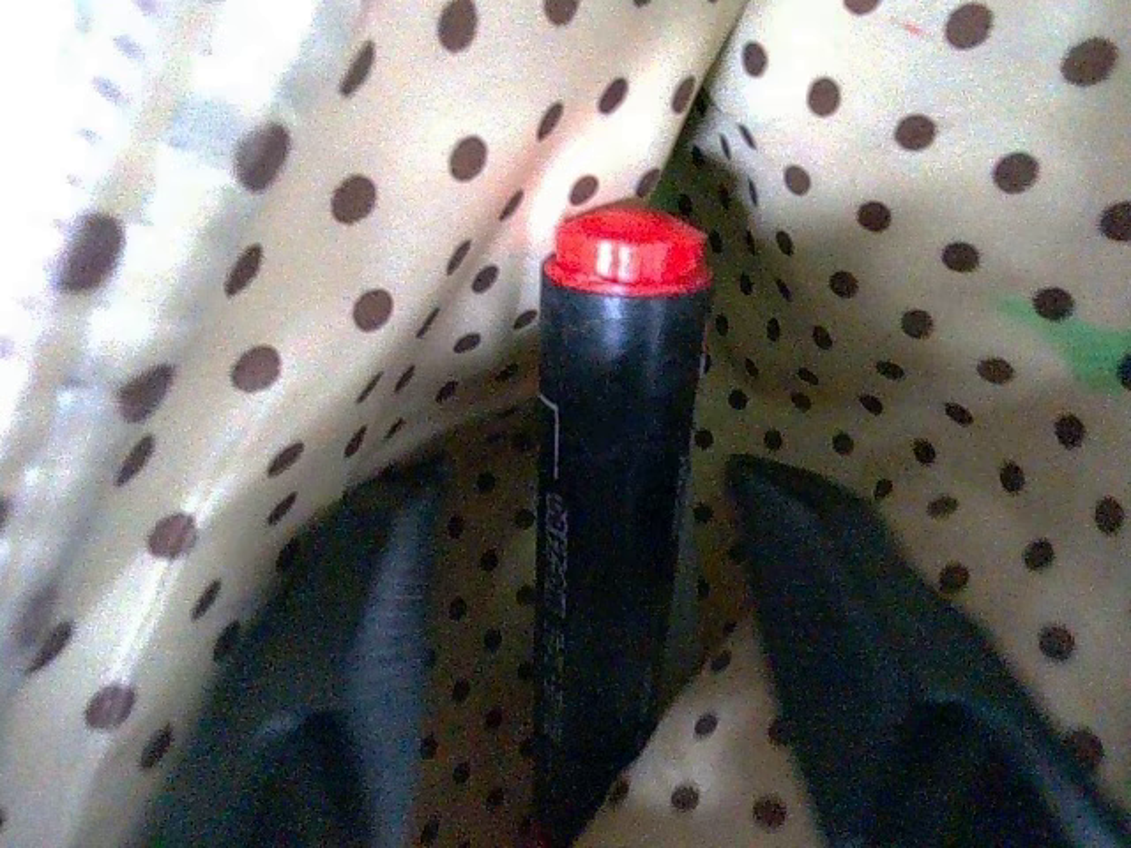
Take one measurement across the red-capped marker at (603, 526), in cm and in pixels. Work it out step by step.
Physical size ~ 2.2 cm
Edge pixels: (537, 525), (686, 528)
Apparent size = sqrt((686 - 537)**2 + (528 - 525)**2) = 149 px
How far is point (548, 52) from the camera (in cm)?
6.9
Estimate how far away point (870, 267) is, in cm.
9.5
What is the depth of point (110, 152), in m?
0.05
